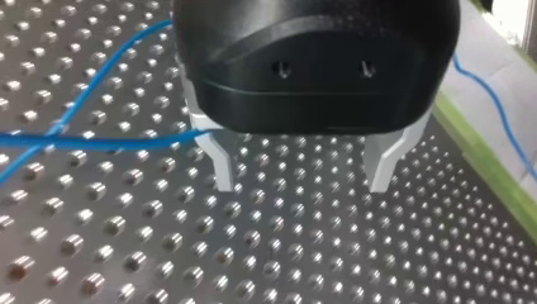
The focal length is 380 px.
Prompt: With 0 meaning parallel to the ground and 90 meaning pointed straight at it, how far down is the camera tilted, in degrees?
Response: Roughly 46°.

